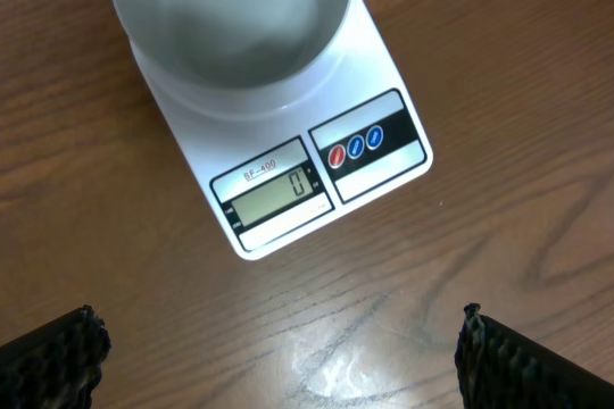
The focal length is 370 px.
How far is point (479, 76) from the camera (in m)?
0.271
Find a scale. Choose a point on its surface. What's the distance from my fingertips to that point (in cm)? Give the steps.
Where the fingertips would meet: pixel (281, 335), depth ≈ 9.5 cm
Scale: pixel (303, 145), depth ≈ 24.3 cm
Ahead = object depth − fingertip depth = 24.3 − 9.5 = 14.8 cm
Right of the fingertips ≈ 1.3 cm
Down from the fingertips ≈ -7.3 cm
Straight-line distance = √(ahead² + right² + down²) = √(14.8² + 1.3² + (-7.3)²) = 16.6 cm
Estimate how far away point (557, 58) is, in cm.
27.5
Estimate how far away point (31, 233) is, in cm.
25.5
